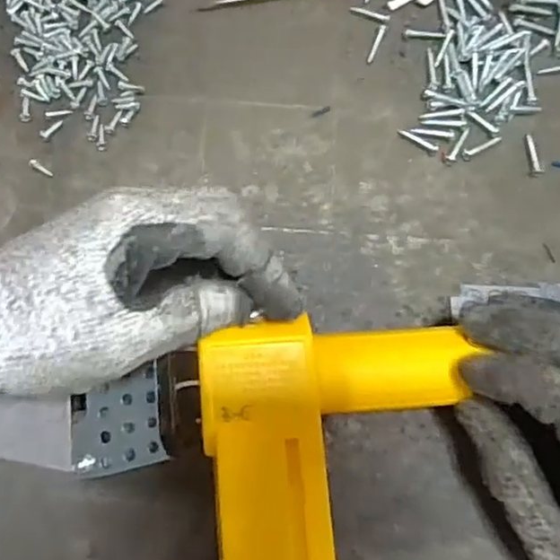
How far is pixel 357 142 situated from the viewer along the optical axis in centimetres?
32.8

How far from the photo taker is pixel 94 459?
27.4 cm

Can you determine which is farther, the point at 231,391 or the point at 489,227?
the point at 489,227

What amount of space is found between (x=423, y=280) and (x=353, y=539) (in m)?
0.123

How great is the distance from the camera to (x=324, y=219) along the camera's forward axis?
1.058 ft

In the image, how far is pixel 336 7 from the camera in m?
0.334

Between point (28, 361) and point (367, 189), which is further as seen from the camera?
point (367, 189)

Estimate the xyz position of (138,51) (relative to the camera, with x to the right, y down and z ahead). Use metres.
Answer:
(-0.077, -0.125, 0.323)

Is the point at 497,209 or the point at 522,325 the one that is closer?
the point at 522,325

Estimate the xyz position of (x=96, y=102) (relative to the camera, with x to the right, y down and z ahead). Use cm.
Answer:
(-9.8, -9.5, 31.8)

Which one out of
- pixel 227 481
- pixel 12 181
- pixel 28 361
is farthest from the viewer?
pixel 12 181

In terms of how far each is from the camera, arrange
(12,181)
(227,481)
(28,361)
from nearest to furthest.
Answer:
(28,361)
(227,481)
(12,181)

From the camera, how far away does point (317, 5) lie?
1.094ft

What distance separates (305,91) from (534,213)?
131 millimetres

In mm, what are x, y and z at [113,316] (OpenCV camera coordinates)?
(-60, 12, 222)

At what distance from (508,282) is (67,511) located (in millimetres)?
234

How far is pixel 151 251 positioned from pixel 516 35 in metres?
0.236

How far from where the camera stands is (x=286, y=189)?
324mm

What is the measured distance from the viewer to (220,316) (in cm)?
25.1

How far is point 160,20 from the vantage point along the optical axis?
32.6cm

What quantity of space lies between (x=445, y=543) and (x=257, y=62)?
24.9 cm

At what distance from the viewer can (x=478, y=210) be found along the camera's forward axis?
328 mm

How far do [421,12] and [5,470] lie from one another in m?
0.315
